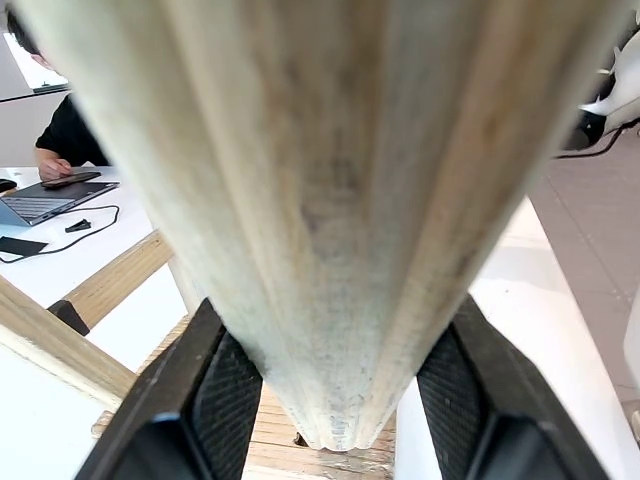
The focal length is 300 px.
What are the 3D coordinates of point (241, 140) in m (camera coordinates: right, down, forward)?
(-0.010, -0.013, 0.034)

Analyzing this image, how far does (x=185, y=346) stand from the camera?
0.200 ft

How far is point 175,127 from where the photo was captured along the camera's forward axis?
34 millimetres

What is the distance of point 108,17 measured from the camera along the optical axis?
1.13 inches

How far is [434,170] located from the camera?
3.6 centimetres

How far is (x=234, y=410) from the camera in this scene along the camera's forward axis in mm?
66

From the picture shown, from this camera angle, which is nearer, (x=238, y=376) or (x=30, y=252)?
(x=238, y=376)

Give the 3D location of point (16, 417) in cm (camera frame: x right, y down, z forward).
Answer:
(-30.6, 15.6, 29.0)

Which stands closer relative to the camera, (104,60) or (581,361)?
(104,60)

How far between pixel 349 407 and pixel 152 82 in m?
0.080

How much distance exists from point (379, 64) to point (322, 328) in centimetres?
4.2

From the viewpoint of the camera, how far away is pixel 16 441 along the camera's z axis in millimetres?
269

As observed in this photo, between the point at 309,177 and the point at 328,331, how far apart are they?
31mm

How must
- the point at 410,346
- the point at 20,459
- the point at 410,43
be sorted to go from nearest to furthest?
the point at 410,43 → the point at 410,346 → the point at 20,459

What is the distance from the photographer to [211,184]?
38mm

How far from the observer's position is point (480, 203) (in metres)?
0.040

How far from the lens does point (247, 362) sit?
7.0 cm

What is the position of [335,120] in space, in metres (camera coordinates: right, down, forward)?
(0.001, -0.014, 0.032)

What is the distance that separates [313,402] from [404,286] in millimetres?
48

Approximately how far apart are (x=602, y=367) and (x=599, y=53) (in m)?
0.351

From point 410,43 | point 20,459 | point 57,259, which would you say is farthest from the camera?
point 57,259

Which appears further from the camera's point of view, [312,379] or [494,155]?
[312,379]
